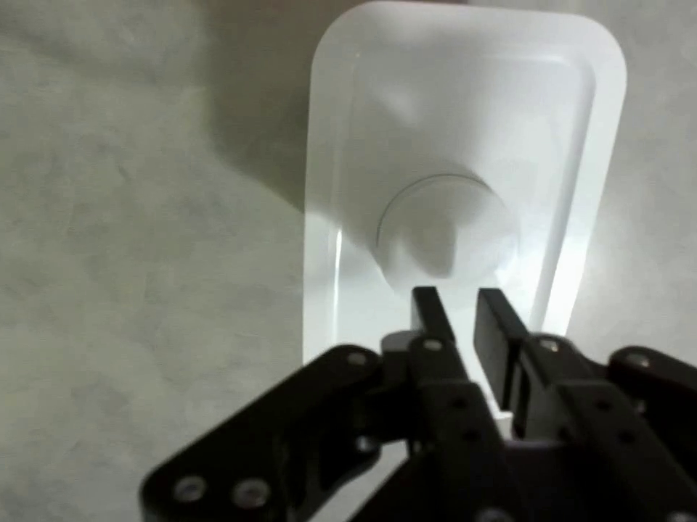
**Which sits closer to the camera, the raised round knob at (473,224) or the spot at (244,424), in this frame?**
The spot at (244,424) is nearer the lens.

